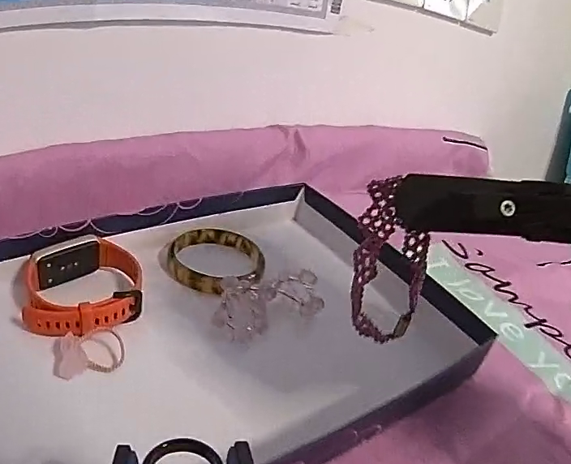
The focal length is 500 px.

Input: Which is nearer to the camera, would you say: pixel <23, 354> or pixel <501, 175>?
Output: pixel <23, 354>
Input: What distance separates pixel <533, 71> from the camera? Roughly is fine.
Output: 71cm
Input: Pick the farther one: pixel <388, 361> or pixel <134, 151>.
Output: pixel <134, 151>
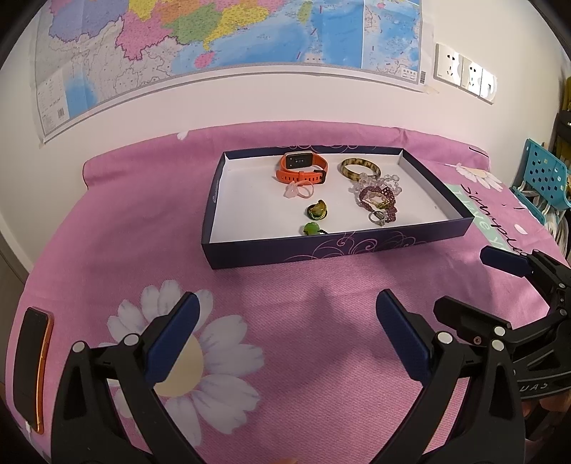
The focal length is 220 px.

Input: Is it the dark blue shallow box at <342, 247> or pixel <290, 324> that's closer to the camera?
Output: pixel <290, 324>
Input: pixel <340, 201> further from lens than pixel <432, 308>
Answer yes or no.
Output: yes
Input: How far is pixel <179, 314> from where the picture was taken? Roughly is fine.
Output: 8cm
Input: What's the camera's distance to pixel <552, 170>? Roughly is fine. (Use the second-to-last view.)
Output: 90cm
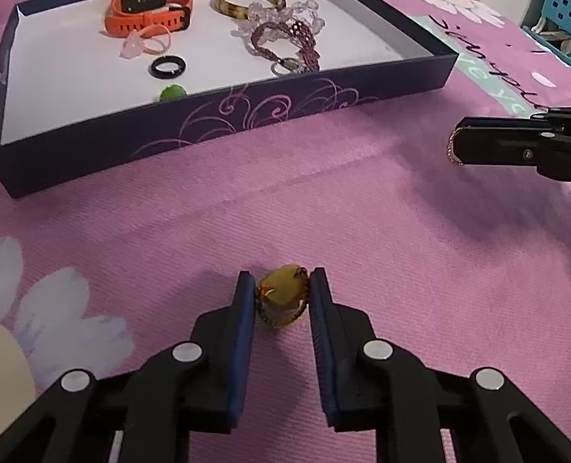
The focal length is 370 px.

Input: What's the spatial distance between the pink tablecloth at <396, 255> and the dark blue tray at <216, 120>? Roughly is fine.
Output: 11cm
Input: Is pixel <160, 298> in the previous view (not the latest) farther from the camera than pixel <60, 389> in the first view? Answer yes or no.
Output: no
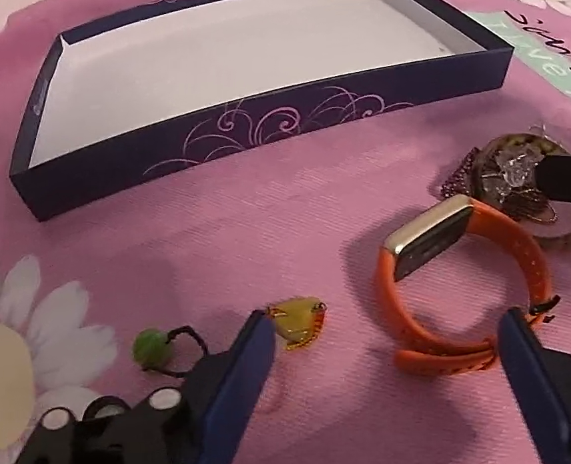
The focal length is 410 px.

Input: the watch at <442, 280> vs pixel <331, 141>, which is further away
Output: pixel <331, 141>
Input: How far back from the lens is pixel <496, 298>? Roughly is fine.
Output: 14cm
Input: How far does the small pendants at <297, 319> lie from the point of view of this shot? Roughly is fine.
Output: 14cm
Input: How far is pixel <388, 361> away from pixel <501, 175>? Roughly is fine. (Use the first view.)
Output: 62cm
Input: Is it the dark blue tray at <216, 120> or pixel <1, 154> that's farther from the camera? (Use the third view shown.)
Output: the dark blue tray at <216, 120>
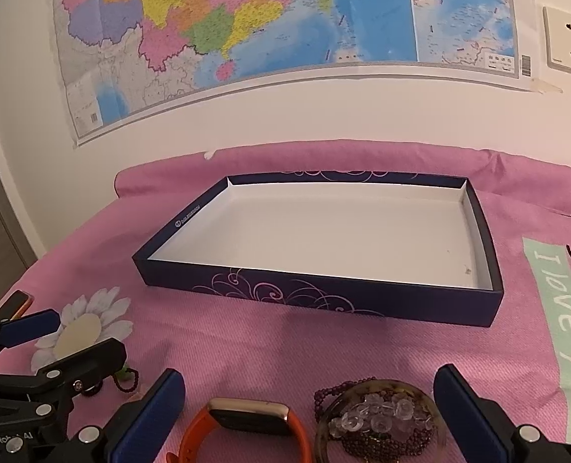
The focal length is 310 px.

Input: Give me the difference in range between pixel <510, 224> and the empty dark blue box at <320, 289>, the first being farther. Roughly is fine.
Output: 6cm
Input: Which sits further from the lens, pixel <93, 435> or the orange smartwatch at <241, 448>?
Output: the orange smartwatch at <241, 448>
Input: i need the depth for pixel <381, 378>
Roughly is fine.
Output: 15cm
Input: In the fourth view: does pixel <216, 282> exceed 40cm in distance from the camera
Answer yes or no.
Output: no
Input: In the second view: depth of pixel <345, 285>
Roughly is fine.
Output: 17cm
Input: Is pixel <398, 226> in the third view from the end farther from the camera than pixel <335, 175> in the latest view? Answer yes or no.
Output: no
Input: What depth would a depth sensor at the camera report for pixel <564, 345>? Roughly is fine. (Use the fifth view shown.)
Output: 13cm
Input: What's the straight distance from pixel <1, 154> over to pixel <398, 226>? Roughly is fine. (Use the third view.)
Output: 18cm
